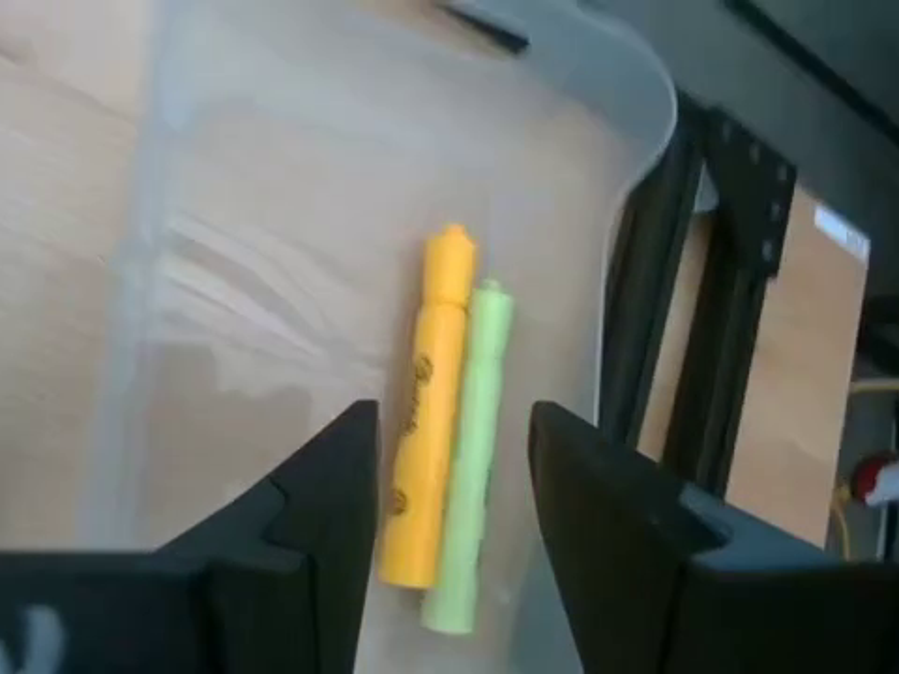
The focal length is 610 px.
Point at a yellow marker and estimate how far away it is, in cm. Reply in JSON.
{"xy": [424, 455], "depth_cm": 20.1}
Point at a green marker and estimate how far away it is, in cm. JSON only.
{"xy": [448, 611], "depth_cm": 20.0}
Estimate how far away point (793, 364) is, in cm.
31.5
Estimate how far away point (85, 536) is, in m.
0.175
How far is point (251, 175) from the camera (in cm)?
20.3
